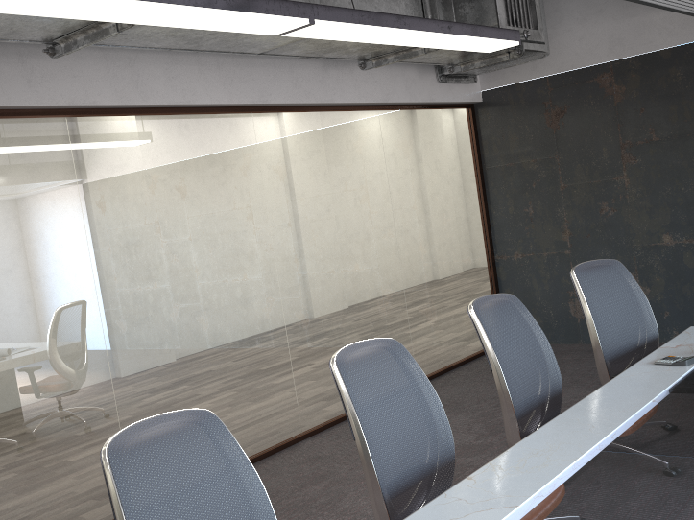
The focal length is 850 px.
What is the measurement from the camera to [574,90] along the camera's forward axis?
7887 millimetres

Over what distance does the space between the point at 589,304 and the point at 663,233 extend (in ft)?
11.9

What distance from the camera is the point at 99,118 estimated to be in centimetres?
502

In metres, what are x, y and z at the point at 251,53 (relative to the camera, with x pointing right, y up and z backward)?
(-0.60, 1.29, -5.33)

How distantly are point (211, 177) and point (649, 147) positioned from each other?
158 inches

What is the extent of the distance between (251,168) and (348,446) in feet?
6.77

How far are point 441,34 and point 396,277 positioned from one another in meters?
3.08

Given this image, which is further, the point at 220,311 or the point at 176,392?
the point at 220,311

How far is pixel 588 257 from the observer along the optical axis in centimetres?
803

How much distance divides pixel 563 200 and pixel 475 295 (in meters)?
1.22

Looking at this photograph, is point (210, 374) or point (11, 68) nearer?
point (11, 68)

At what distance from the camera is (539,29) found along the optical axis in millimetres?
6480

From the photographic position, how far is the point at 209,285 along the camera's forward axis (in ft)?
18.4

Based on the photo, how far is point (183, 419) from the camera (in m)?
2.35

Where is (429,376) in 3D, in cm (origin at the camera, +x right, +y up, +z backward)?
(73, -103, -754)

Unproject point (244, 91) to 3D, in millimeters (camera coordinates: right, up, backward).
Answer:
(-706, 1155, -5837)

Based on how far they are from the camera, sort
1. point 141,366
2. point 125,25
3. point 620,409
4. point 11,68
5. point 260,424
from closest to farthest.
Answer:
1. point 620,409
2. point 125,25
3. point 11,68
4. point 141,366
5. point 260,424

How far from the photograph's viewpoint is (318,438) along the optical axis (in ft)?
20.3

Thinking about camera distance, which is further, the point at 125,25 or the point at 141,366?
the point at 141,366

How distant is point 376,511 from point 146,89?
3.29m

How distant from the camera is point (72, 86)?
15.6ft

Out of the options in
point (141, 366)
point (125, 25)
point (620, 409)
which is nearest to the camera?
point (620, 409)

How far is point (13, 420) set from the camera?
14.6 feet
